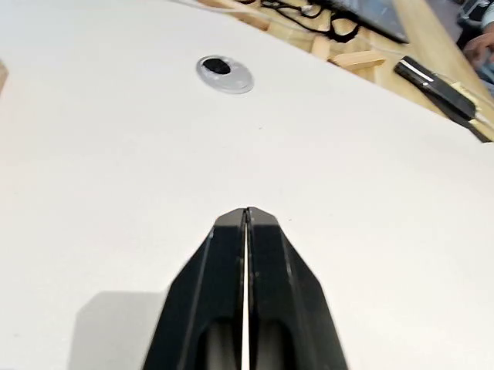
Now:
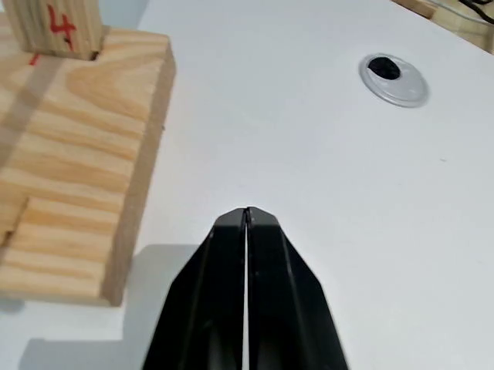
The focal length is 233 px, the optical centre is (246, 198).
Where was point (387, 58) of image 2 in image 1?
[219, 59]
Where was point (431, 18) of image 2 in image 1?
[267, 29]
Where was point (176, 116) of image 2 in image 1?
[6, 110]
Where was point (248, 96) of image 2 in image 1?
[85, 89]
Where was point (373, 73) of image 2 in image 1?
[207, 70]
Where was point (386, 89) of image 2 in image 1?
[218, 82]
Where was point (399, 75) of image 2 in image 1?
[230, 71]
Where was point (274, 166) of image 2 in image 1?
[110, 145]
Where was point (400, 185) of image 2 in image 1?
[225, 150]
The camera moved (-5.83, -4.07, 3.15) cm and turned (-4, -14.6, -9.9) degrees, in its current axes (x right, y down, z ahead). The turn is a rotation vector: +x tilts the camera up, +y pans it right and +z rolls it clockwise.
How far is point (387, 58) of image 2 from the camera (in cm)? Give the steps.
Same point in image 1: (219, 59)
Lens distortion: small
With the camera's turn undone = (219, 59) rotated by (4, 14.6, 9.9) degrees = (306, 36)
Shift in x = 306 - 387 = -81 px
Pixels from centre = 306 - 246 = 60 px
Depth = (focal length * move right - pixels from centre * move ahead) / shift = (233 * (-5.83) - 60 * 3.15) / (-81) = (-1358.39 - 189) / (-81) = -1547.39 / (-81) = 19.1 cm
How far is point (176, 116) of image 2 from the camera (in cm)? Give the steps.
Same point in image 1: (6, 110)
Lens distortion: small
With the camera's turn undone = (6, 110) rotated by (4, 14.6, 9.9) degrees = (115, 79)
Shift in x = 115 - 176 = -61 px
Pixels from centre = 115 - 246 = -131 px
Depth = (focal length * move right - pixels from centre * move ahead) / shift = (233 * (-5.83) - (-131) * 3.15) / (-61) = (-1358.39 - (-412.65)) / (-61) = -945.74 / (-61) = 15.5 cm
